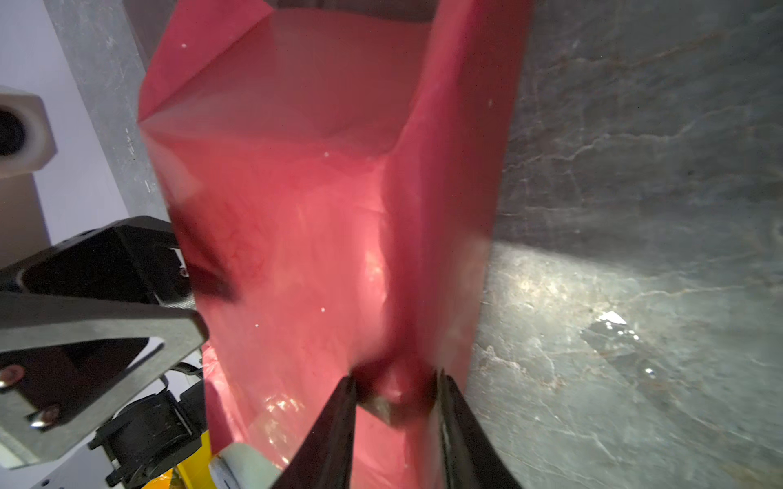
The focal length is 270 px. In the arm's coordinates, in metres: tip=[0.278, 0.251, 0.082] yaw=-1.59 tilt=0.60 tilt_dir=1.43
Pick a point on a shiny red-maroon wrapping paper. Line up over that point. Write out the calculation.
Shiny red-maroon wrapping paper: at (324, 126)
Where the gripper would land: (392, 392)
Error right in the picture ≈ -0.020 m
Error up in the picture ≈ 0.080 m
Picture right, in the arm's axes = (cos(yaw), sin(yaw)) = (cos(-1.59), sin(-1.59)) = (-0.019, -1.000)
Picture up, in the arm's axes = (-sin(yaw), cos(yaw)) = (1.000, -0.019)
Move = error right · picture right + error up · picture up = -0.020 · (-0.019, -1.000) + 0.080 · (1.000, -0.019) = (0.080, 0.018) m
Goal = tip + move = (0.278, 0.251) + (0.080, 0.018) = (0.358, 0.269) m
Distance to move = √(0.080² + 0.018²) = 0.082 m
Lined up before the move (within 0.02 m)? 0.082 ≥ 0.02, so no
